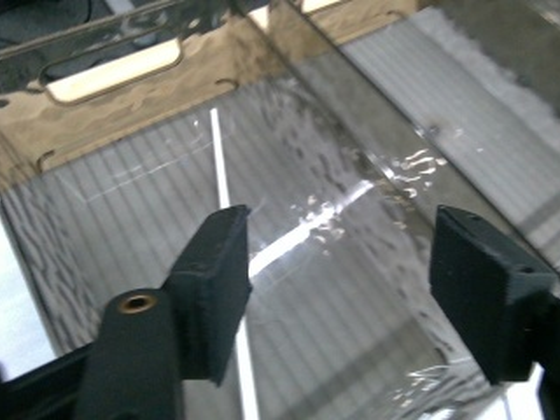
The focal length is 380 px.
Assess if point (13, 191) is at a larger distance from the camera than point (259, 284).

no

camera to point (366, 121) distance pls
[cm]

It's about 22.6 centimeters away.

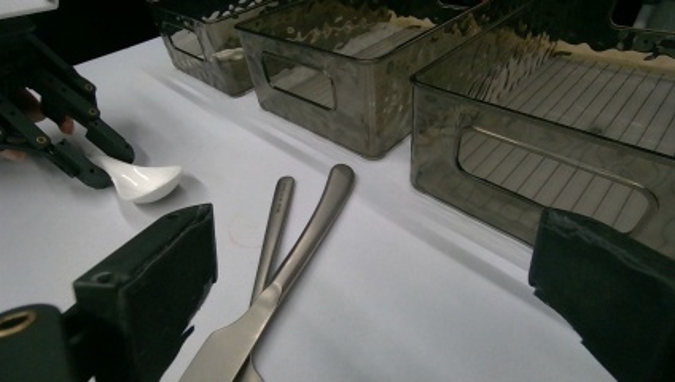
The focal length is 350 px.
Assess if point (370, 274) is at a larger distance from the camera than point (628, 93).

no

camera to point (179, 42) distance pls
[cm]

It's about 38.6 centimeters away.

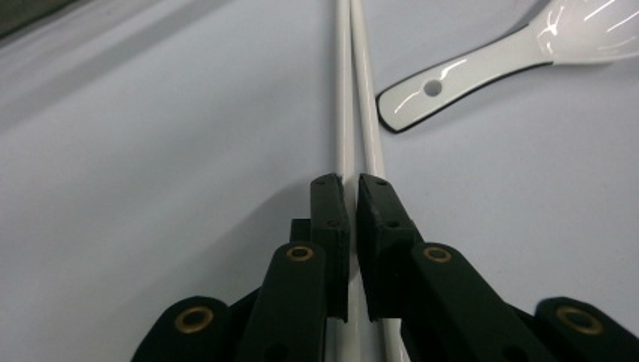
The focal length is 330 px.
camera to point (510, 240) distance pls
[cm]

It's about 12.2 centimeters away.

